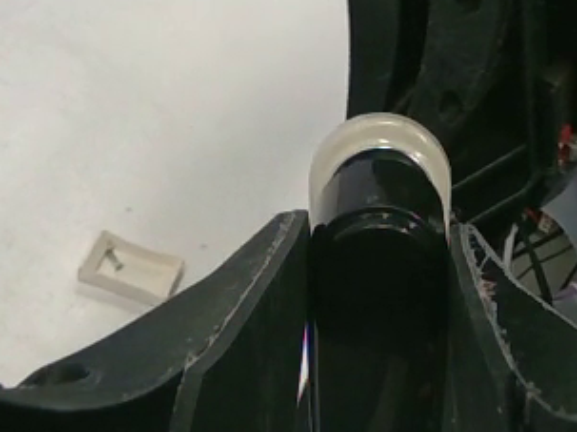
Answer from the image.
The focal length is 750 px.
Operator: If you stretched a string from the spot at (x=318, y=242) straight to the spot at (x=404, y=263), how long would it be? In meters, please. Reply in plain English.
Robot: The distance is about 0.021 metres.
Operator: If you stretched a string from the spot at (x=84, y=33) straight to the spot at (x=520, y=263), how long would it be? In meters, please. Reply in plain English.
Robot: The distance is about 0.377 metres.
Operator: If you stretched a string from the spot at (x=343, y=185) straight to the spot at (x=113, y=48), how long would it be? In meters, please. Reply in plain English.
Robot: The distance is about 0.478 metres.
Operator: How much distance separates the camera from the spot at (x=404, y=263)? In meters, please. Reply in plain English.
Robot: Roughly 0.115 metres from the viewpoint.
Operator: Find the distance between the spot at (x=197, y=375) and the camera. In meters, please. Reply in plain English.
Robot: About 0.078 metres from the camera.
Operator: The spot at (x=318, y=242) — depth? In meters, please. Reply in plain English.
Robot: The depth is 0.132 metres.
